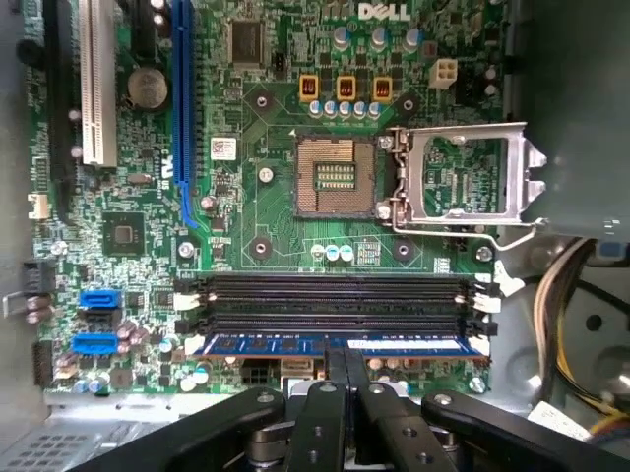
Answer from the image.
Is the spot at pixel x=161, y=244 out past 10 inches from the camera? Return a boolean. Answer: false
Tell me which of the spot at pixel x=496, y=447 and the spot at pixel x=499, y=61 is more distant from the lens. Answer: the spot at pixel x=499, y=61
Is the separation between the spot at pixel x=422, y=330 and the camera under 3.7 inches? Return a boolean. Answer: false
